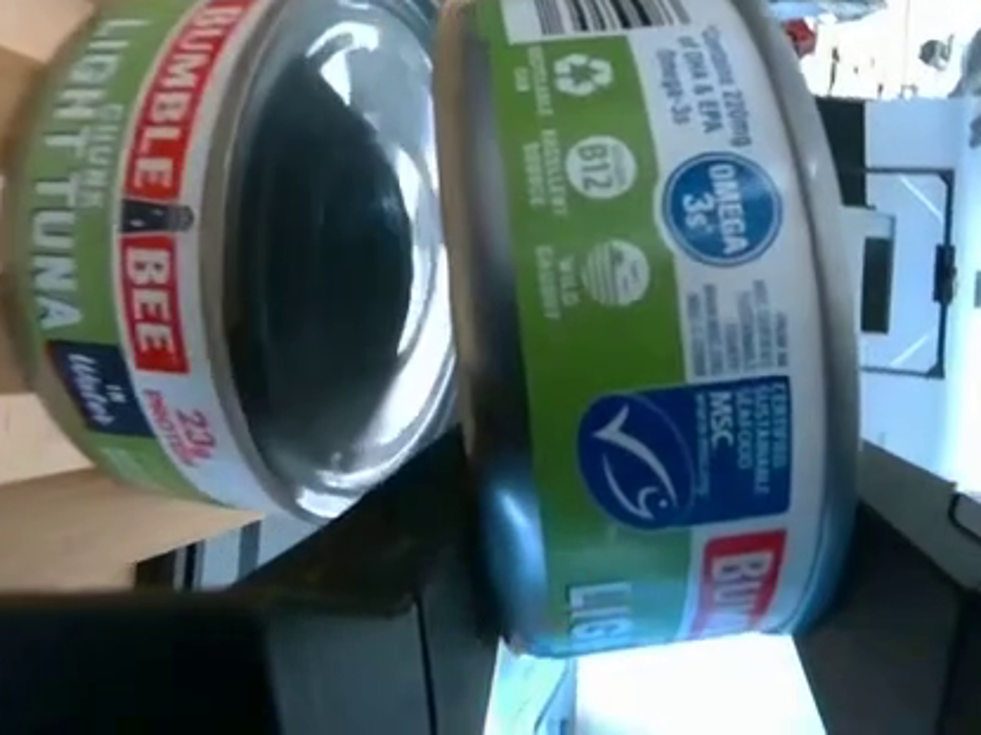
Tell me how far the end effector's fingertips are from the green-labelled tin at column 228, row 265.
(a) 57mm
(b) 105mm
Answer: a
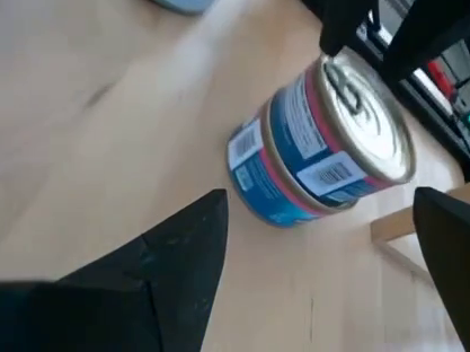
Tell me how far the end effector's fingertips are from the tin at column 343, row 139.
(a) 69mm
(b) 33mm
Answer: a
